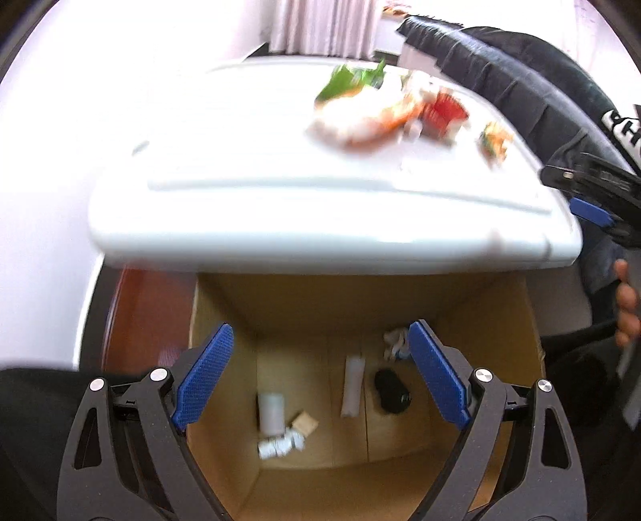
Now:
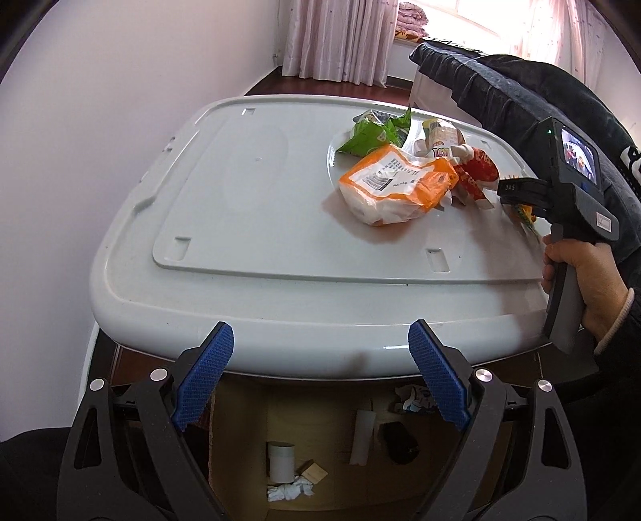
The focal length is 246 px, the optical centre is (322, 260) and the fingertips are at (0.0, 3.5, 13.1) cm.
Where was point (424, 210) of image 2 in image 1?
[388, 129]
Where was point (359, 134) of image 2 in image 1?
[334, 79]
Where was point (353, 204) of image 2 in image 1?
[329, 127]
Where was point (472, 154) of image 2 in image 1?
[437, 95]
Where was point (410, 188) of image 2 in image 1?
[376, 114]
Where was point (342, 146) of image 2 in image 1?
[321, 91]
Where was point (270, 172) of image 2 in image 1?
[256, 112]
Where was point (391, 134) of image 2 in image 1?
[364, 80]
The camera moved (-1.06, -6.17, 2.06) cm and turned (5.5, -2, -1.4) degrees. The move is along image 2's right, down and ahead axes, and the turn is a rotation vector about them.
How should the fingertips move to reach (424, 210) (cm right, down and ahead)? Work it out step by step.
In image 1: (388, 129)
Lens distortion: too large to triangulate
Estimated depth: about 17.7 cm
Right of the camera: about 7.9 cm
Down from the camera: about -3.9 cm
From the fingertips = (right, down, depth) - fingertips = (7.9, -3.9, 17.7) - (0.0, 3.5, 13.1) = (7.9, -7.4, 4.6) cm
Between the fingers? no
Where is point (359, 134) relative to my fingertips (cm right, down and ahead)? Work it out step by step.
In image 1: (334, 79)
Lens distortion: too large to triangulate
Estimated depth: about 24.8 cm
Right of the camera: about 4.1 cm
Down from the camera: about -14.1 cm
From the fingertips = (right, down, depth) - fingertips = (4.1, -14.1, 24.8) - (0.0, 3.5, 13.1) = (4.1, -17.6, 11.7) cm
Between the fingers? no
